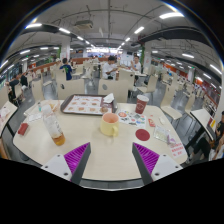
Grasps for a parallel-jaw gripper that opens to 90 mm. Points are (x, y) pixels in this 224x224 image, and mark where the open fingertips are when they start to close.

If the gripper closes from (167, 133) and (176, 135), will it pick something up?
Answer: No

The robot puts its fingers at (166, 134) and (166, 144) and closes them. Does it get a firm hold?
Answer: No

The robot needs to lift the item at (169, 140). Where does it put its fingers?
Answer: [[165, 138], [176, 142]]

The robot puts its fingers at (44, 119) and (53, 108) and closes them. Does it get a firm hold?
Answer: Yes

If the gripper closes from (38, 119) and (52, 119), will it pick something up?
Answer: No

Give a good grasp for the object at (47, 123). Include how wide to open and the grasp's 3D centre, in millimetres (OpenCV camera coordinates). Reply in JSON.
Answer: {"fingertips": [[41, 117], [55, 111]], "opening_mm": 66, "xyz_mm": [-246, 11, 270]}

